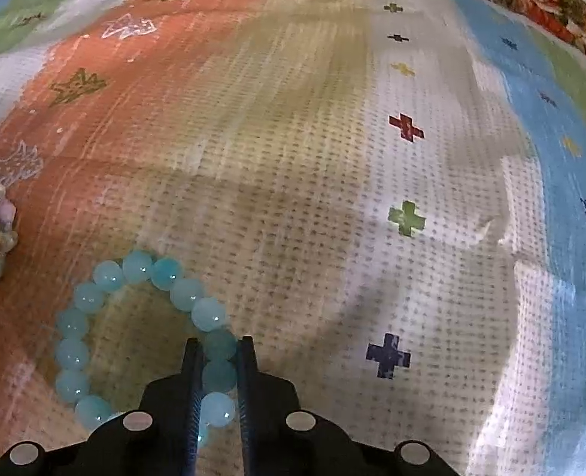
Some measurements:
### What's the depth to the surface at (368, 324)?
approx. 4.8 inches

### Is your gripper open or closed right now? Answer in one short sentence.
It is slightly open, with a narrow gap between its fingers.

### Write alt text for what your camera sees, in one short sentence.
A loop of pale blue beads lies on a colourful patterned cloth beside a black gripper.

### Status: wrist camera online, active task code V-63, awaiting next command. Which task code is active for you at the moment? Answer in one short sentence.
The active task code is V-63.

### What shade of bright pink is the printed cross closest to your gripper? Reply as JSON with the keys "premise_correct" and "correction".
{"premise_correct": false, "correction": "The printed cross closest to the gripper is dark navy blue, not bright pink."}

